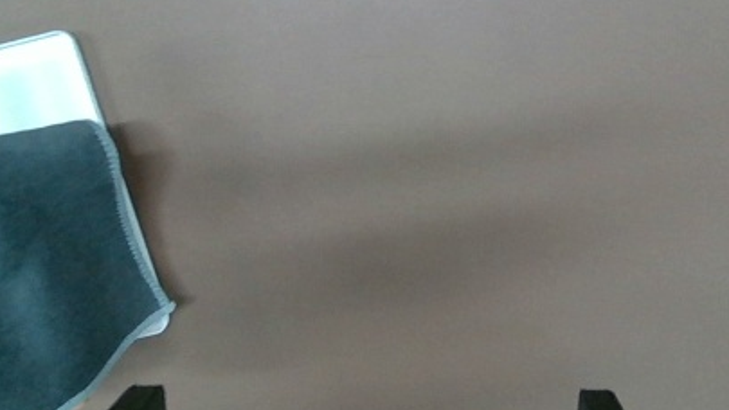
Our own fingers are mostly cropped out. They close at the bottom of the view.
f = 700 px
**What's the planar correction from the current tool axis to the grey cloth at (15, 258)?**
left by 0.239 m, down by 0.034 m

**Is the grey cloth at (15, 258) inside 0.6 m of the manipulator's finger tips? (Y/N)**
Y

